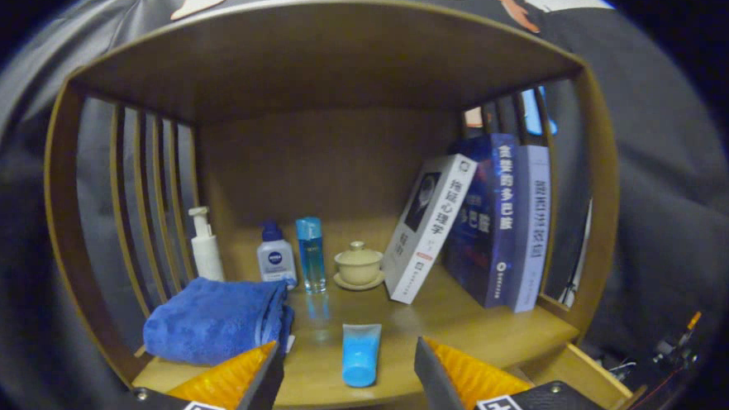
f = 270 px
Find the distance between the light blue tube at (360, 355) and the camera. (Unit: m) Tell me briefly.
0.207 meters.
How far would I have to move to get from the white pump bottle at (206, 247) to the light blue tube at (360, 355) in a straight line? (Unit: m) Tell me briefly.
Roughly 0.312 meters in a straight line.
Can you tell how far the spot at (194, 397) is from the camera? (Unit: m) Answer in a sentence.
Its depth is about 0.061 meters.
